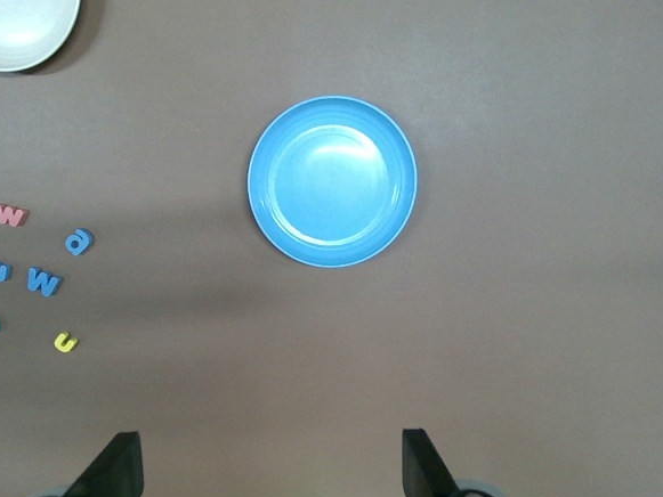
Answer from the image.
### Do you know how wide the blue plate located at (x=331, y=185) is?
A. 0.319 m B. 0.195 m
B

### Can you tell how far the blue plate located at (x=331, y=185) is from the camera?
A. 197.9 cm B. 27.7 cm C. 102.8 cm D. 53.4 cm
D

